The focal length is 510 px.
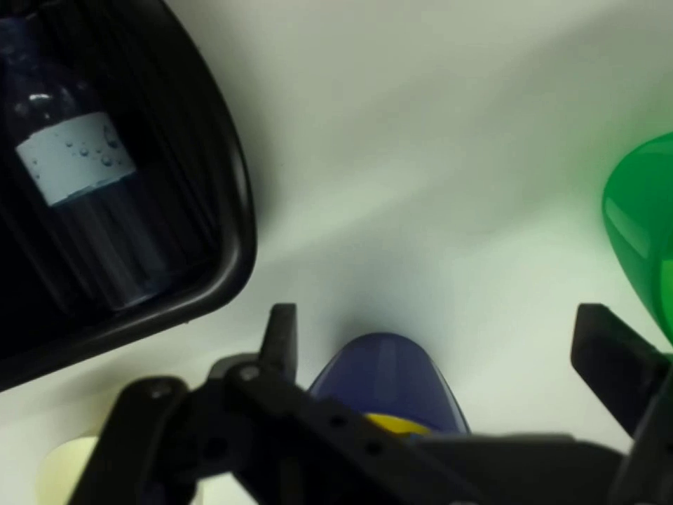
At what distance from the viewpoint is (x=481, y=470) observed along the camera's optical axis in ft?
0.283

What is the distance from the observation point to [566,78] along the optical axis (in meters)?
0.195

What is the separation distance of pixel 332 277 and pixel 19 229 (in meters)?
0.150

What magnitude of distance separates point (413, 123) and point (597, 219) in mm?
86

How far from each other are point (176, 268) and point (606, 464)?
0.182m

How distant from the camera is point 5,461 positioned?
0.966ft

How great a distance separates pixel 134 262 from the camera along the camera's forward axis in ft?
0.702

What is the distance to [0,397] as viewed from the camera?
0.279 metres

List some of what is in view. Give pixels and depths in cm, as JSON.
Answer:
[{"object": "black tray", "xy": [240, 239], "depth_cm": 20.2}, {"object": "bottle", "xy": [76, 158], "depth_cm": 19.1}]

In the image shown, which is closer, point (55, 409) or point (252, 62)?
point (252, 62)

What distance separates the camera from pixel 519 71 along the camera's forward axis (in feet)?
0.643

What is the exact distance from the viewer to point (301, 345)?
24.8 centimetres

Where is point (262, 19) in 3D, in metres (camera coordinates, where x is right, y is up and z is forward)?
(-0.029, 0.090, 0.199)

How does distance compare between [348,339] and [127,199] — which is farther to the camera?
[348,339]

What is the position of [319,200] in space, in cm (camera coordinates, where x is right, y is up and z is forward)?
(-0.7, 2.2, 22.2)

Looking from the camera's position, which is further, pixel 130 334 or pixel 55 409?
pixel 55 409

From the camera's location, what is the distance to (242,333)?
0.249 metres

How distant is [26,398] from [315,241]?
18.5 cm
